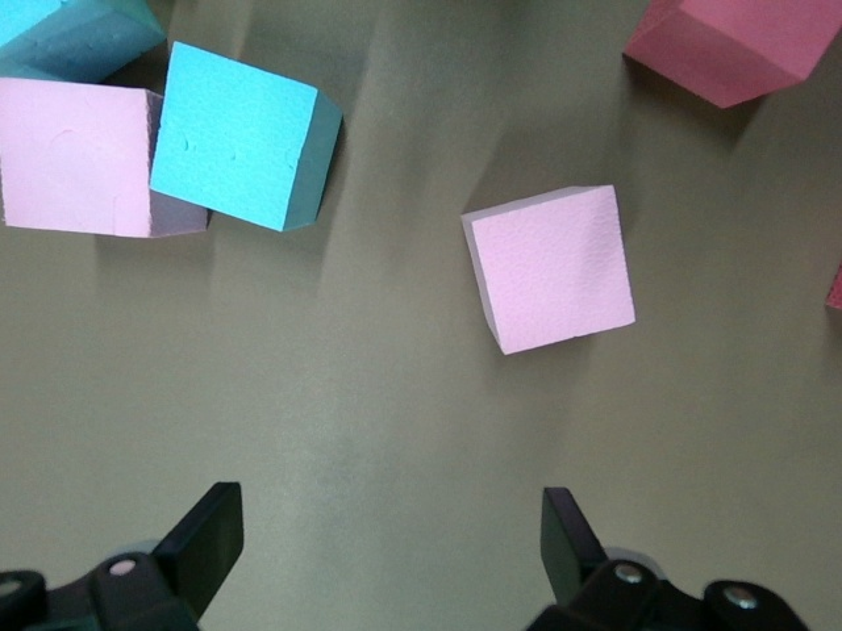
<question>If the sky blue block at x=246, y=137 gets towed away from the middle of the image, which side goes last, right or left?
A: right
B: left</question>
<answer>A</answer>
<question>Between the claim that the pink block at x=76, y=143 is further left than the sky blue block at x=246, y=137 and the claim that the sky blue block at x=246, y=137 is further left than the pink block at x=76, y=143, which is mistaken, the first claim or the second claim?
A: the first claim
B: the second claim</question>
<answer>B</answer>
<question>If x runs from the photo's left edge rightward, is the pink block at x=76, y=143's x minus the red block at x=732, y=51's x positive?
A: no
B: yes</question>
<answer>A</answer>
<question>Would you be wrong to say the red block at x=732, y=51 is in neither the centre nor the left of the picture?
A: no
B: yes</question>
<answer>A</answer>
